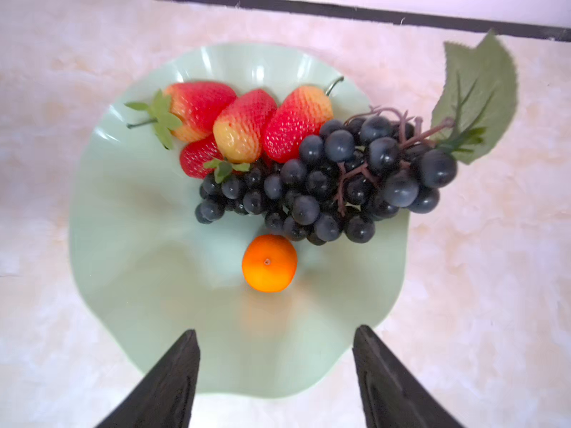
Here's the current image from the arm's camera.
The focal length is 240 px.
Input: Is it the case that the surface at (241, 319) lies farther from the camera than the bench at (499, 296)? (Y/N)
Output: N
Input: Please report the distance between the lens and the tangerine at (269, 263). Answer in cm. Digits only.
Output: 18.0
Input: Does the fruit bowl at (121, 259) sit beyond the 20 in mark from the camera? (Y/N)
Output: N
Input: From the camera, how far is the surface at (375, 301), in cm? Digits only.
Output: 15.4
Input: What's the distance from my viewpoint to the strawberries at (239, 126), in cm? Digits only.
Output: 16.4
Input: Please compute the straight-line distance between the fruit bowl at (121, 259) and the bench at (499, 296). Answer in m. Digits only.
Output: 0.308
